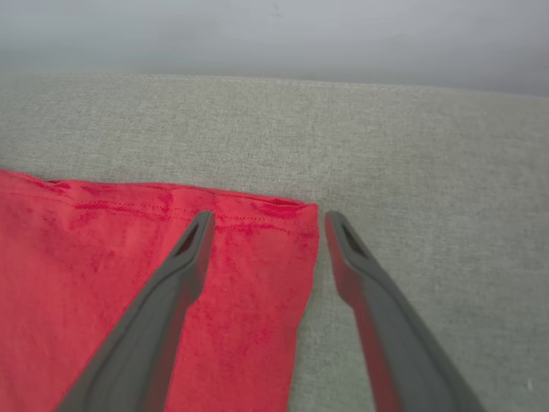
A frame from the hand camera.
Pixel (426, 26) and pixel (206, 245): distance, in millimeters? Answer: roughly 295 millimeters
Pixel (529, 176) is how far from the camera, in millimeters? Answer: roughly 167 millimeters
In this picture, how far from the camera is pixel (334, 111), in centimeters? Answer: roughly 19.2 centimeters
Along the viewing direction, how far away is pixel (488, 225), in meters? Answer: roughly 0.158 meters
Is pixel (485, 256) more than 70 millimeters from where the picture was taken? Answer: yes
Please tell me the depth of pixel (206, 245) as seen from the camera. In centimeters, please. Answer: roughly 9.5 centimeters
